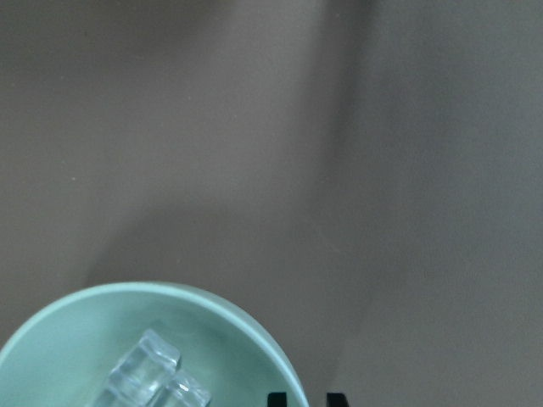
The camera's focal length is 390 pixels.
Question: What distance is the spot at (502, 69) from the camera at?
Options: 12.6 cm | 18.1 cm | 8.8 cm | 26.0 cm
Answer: 18.1 cm

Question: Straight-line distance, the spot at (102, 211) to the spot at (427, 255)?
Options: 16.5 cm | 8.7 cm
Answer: 16.5 cm

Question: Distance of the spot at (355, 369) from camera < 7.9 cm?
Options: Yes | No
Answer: No

